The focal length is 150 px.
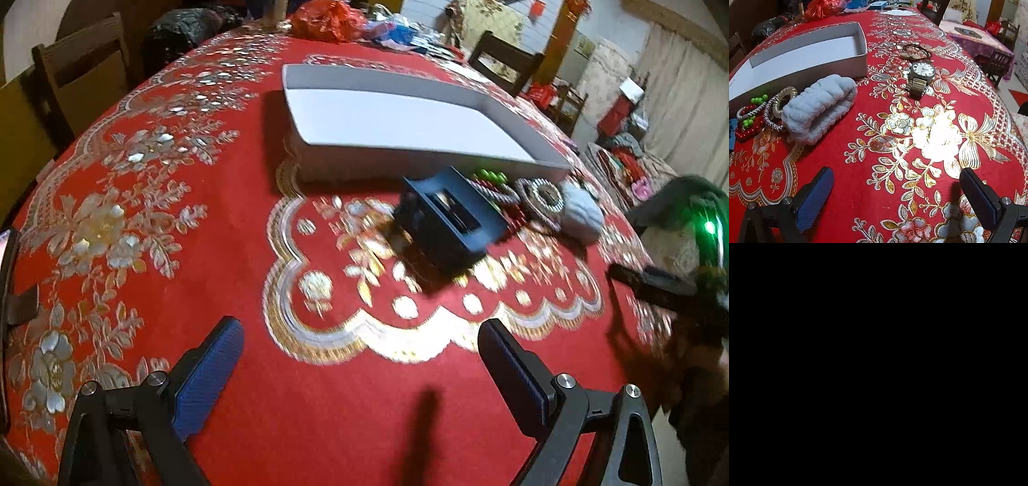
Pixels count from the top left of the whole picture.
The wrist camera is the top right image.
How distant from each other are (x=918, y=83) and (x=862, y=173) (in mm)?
127

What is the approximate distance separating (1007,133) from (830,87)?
20.9cm

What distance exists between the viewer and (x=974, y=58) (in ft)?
4.554

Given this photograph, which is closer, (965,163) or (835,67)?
(965,163)

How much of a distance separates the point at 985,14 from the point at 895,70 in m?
3.344

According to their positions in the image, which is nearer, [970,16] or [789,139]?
[789,139]

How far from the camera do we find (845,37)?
32.2 cm

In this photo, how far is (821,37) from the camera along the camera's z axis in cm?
31.0

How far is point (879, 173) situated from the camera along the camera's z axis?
0.384 feet

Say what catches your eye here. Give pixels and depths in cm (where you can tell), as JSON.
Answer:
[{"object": "thin dark cord necklace", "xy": [916, 50]}, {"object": "metal watch", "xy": [921, 76], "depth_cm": 18.3}, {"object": "pale fluffy scrunchie", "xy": [819, 107], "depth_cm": 12.1}, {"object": "red-clothed table", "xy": [850, 208], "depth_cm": 9.9}]

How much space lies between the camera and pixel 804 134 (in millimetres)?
116

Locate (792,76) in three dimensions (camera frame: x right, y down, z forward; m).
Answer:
(-0.115, -0.060, 0.167)

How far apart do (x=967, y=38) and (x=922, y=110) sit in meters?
1.721

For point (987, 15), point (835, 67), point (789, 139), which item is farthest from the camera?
point (987, 15)

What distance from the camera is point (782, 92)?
6.22 inches

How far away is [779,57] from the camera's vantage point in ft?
0.974

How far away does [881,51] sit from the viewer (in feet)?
0.835

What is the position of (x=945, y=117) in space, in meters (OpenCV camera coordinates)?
(0.073, -0.005, 0.151)
